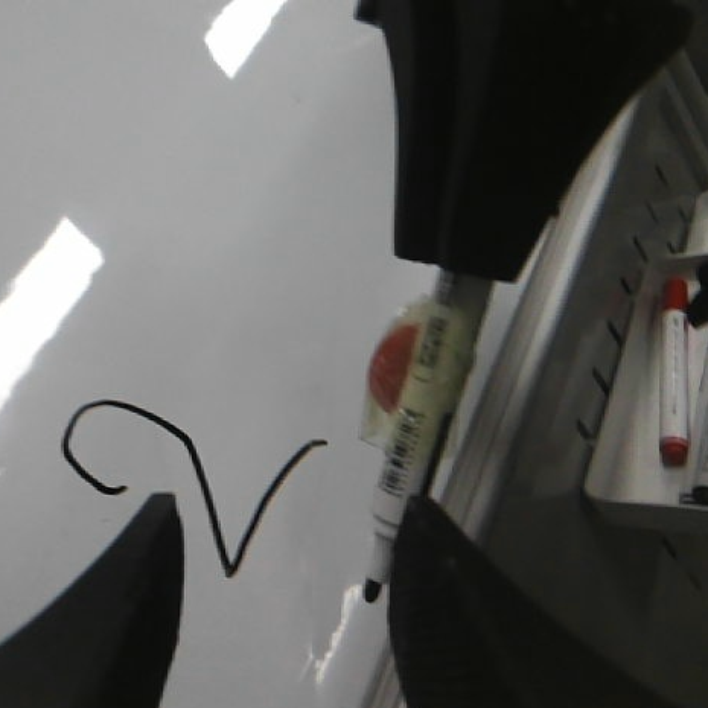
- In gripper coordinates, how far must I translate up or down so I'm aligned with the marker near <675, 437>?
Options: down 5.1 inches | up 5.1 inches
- down 5.1 inches
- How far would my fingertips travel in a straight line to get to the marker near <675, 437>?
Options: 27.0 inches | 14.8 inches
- 14.8 inches
